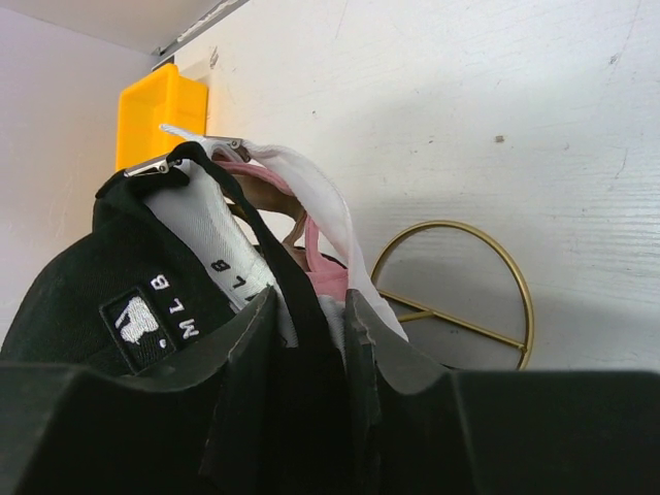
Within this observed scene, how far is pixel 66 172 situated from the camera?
2.438 ft

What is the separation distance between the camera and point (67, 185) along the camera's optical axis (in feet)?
2.449

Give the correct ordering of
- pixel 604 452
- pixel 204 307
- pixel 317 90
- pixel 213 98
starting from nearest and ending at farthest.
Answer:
pixel 604 452, pixel 204 307, pixel 317 90, pixel 213 98

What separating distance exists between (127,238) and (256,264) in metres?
0.052

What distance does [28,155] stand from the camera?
70.2 cm

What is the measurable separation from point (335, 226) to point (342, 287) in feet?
0.078

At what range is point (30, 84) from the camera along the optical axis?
69.3 centimetres

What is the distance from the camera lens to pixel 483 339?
0.283m

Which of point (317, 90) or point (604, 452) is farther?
point (317, 90)

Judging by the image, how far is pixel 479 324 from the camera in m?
0.286

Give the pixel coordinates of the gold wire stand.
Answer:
(474, 327)

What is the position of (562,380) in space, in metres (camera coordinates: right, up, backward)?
(0.020, -0.011, -0.034)

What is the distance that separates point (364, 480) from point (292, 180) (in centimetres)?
11.2

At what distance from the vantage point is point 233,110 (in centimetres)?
54.5

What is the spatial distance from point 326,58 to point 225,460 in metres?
0.410

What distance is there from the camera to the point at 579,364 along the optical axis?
0.239 metres

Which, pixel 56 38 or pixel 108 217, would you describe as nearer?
pixel 108 217

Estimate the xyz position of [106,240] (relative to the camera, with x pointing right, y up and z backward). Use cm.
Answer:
(-8.4, 0.5, -15.0)
